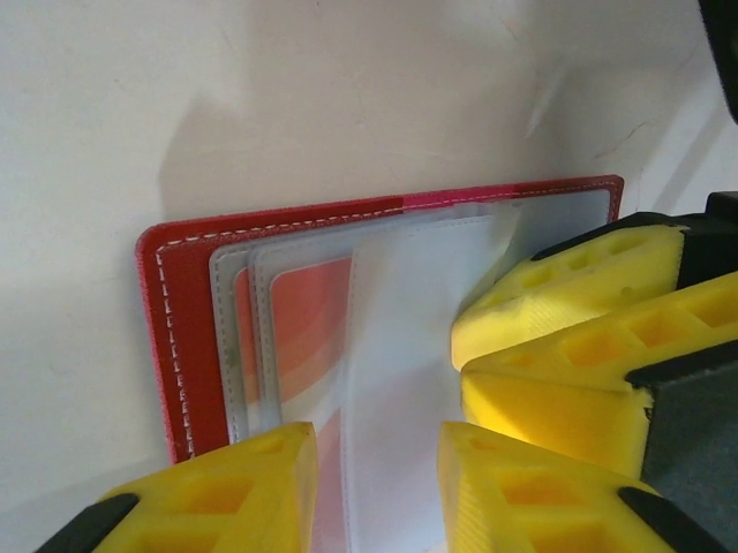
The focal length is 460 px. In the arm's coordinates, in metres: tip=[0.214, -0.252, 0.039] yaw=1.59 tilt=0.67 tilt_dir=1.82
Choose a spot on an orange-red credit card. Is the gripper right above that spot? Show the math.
Orange-red credit card: at (306, 328)
Going straight down, the gripper lands at: (323, 400)
Gap right in the picture: about -0.004 m
Gap up in the picture: about 0.020 m
Picture right, in the arm's axes = (cos(yaw), sin(yaw)) = (cos(1.59), sin(1.59)) = (-0.019, 1.000)
Picture up, in the arm's axes = (-sin(yaw), cos(yaw)) = (-1.000, -0.019)
Move = gap right * picture right + gap up * picture up = -0.004 * (-0.019, 1.000) + 0.020 * (-1.000, -0.019) = (-0.020, -0.004) m
New position = tip + move = (0.214, -0.252) + (-0.020, -0.004) = (0.194, -0.256) m
Length of the move = sqrt((-0.020)^2 + (-0.004)^2) = 0.02040 m
Lined up (within 0.02 m)? 0.02040 >= 0.02, so no
